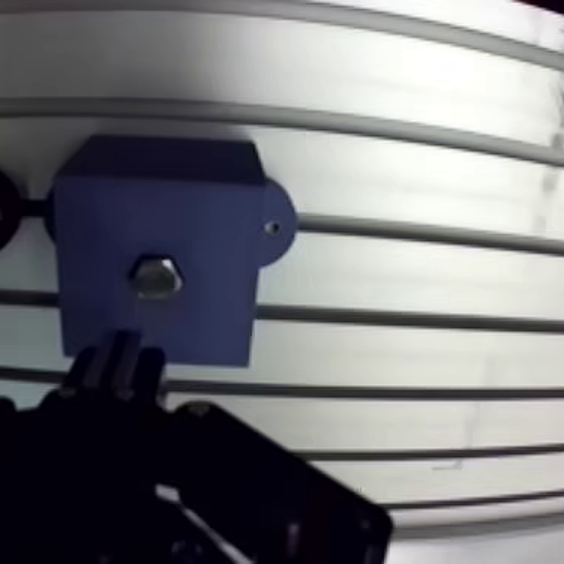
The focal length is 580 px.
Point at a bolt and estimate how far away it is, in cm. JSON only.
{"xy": [155, 279], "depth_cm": 20.5}
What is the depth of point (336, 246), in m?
0.279
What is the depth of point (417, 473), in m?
0.356
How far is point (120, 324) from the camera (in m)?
0.217
